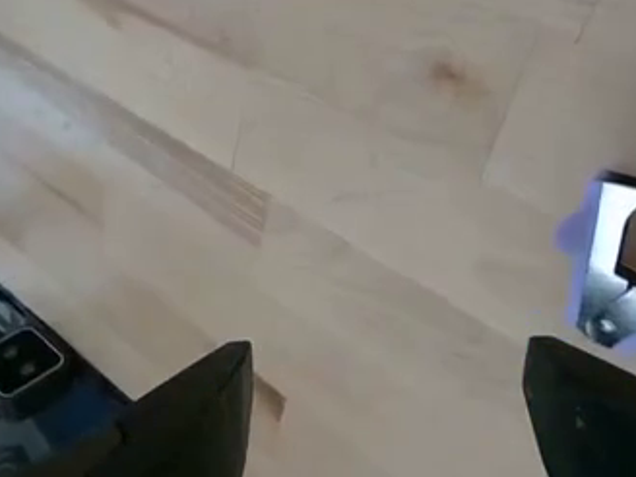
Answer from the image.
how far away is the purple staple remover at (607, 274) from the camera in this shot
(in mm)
From the viewpoint of this photo, the purple staple remover at (607, 274) is 165 millimeters away.
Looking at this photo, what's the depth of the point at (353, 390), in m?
The estimated depth of the point at (353, 390) from the camera is 0.263 meters.
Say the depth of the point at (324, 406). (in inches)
From where the picture was taken, the point at (324, 406) is about 10.9 inches away.
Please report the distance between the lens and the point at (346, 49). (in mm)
The distance from the camera to the point at (346, 49) is 207 millimeters.
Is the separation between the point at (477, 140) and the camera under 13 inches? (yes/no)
Yes.
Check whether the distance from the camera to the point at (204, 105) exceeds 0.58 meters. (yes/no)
No.
